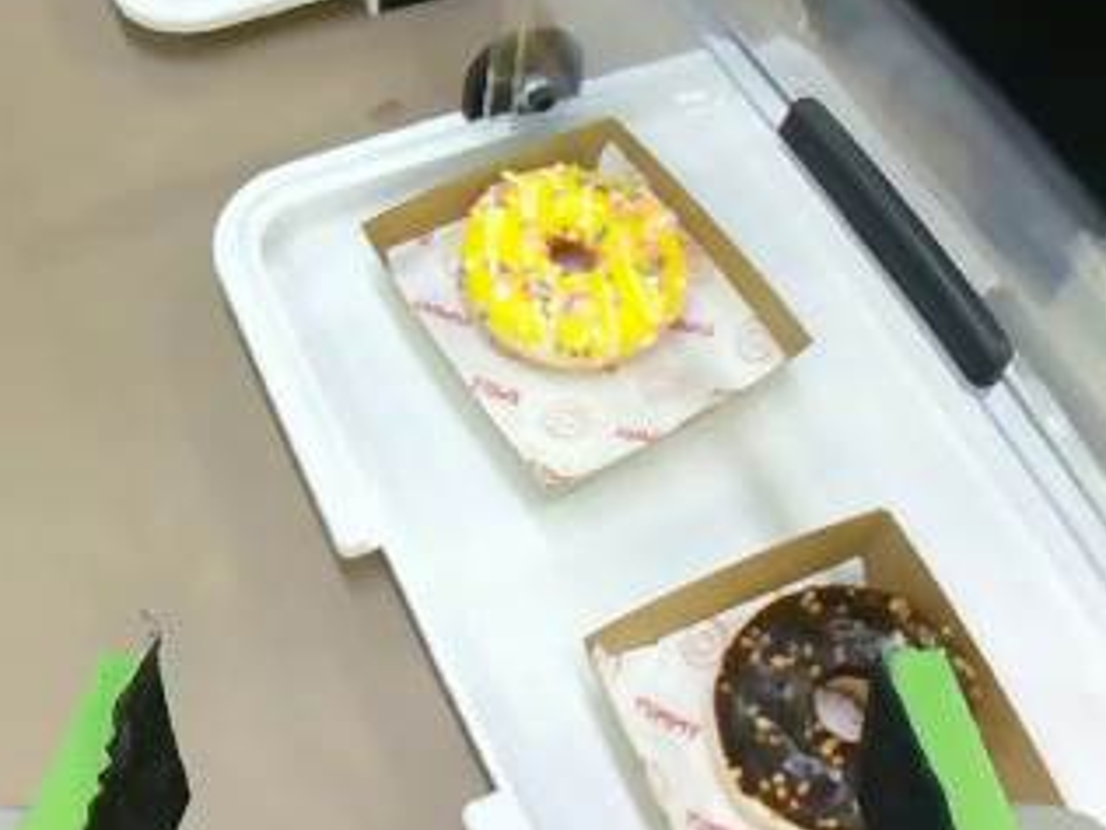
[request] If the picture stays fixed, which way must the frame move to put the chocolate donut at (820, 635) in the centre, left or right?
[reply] right
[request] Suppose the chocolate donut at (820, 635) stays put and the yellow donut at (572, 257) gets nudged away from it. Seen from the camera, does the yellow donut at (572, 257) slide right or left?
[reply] left
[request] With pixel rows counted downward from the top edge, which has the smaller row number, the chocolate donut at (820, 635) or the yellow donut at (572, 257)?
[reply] the yellow donut
